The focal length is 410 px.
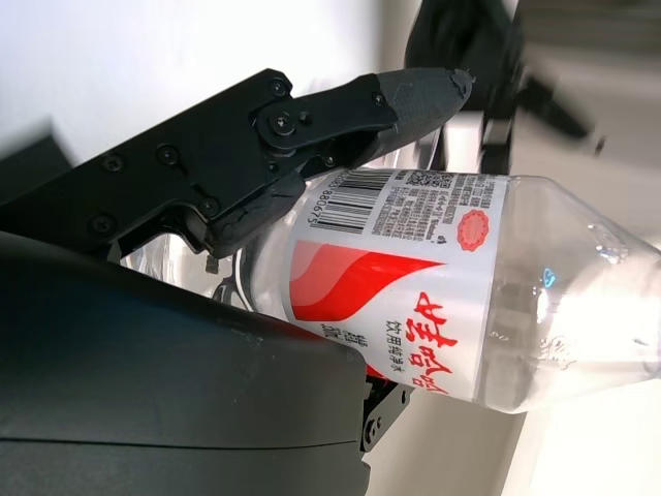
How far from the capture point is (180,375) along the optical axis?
0.191ft

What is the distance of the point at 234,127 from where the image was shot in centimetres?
7.8

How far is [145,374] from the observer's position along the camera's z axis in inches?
2.15

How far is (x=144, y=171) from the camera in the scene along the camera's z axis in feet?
0.228

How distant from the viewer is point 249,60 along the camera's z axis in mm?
202

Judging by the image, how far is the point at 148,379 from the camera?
0.055 meters

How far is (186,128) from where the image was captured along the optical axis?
0.242 feet

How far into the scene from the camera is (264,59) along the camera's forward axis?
0.210 meters

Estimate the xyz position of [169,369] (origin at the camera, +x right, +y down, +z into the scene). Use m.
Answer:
(-0.024, 0.017, 0.057)

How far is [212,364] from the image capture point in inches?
2.43
